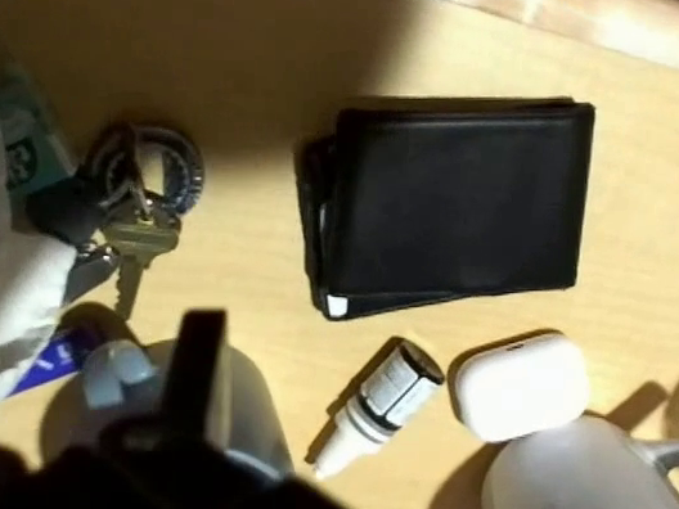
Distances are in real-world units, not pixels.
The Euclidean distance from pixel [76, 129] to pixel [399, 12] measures 13.6cm.
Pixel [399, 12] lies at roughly 37.1cm from the camera.
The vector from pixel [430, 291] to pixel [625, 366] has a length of 12.3cm.
